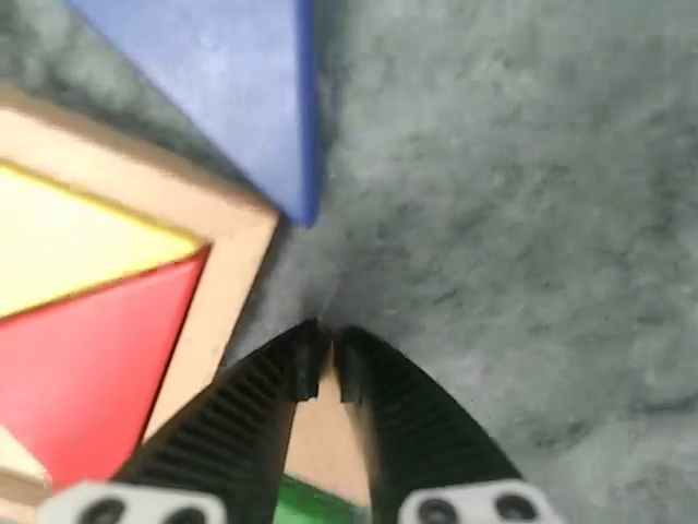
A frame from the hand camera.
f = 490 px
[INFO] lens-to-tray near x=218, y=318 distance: 11 centimeters
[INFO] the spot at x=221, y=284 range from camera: 10 centimeters
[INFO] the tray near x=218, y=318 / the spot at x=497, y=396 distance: 7 centimeters
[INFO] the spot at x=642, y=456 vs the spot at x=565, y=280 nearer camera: the spot at x=565, y=280
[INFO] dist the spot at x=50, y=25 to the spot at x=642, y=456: 17 centimeters
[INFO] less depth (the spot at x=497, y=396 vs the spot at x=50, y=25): the spot at x=50, y=25
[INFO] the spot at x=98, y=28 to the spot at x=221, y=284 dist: 5 centimeters
